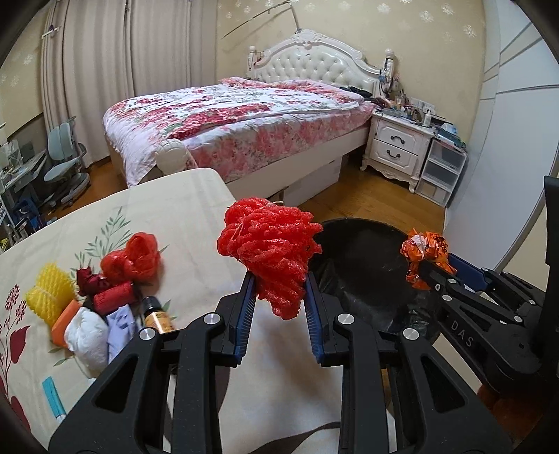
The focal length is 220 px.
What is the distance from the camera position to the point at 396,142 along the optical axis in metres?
1.48

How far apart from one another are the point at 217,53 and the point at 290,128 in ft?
9.32

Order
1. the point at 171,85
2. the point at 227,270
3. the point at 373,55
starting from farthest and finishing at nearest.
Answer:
the point at 171,85
the point at 373,55
the point at 227,270

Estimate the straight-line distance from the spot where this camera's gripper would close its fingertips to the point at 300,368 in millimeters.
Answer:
82

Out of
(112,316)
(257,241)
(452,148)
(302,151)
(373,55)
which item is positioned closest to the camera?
(257,241)

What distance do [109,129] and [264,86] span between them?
145.6 centimetres

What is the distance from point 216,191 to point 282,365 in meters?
0.26

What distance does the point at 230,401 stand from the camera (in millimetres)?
118

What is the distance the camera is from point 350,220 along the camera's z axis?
0.39 meters

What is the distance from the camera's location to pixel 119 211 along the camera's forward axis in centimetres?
27.7

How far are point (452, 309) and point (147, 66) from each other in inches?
125.03

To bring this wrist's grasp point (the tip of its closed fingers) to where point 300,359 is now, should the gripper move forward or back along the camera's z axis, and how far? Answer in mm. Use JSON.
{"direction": "forward", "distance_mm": 21}

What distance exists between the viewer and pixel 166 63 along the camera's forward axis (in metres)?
1.93

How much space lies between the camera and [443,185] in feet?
4.61

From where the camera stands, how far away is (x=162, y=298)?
7.05 inches

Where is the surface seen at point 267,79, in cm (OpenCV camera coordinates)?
(-17.1, -188.0, 231.2)

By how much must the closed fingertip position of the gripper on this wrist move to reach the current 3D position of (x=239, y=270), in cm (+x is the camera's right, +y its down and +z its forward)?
(-4.2, 1.1, 8.5)

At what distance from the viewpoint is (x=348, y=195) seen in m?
1.51

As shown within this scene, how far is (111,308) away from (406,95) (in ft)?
7.70

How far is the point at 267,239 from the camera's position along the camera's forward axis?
0.358 feet

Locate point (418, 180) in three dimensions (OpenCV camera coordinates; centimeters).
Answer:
(115.6, -38.5, 152.1)

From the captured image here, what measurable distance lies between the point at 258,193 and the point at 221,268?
2.478 ft

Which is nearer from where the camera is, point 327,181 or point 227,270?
point 227,270

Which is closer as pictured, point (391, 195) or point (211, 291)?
point (211, 291)

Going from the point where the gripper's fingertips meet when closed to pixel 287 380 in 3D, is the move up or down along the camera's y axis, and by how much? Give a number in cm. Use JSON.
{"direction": "down", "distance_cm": 8.5}

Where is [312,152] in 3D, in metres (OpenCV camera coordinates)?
(0.174, -0.396, 1.116)

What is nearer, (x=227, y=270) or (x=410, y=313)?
(x=227, y=270)
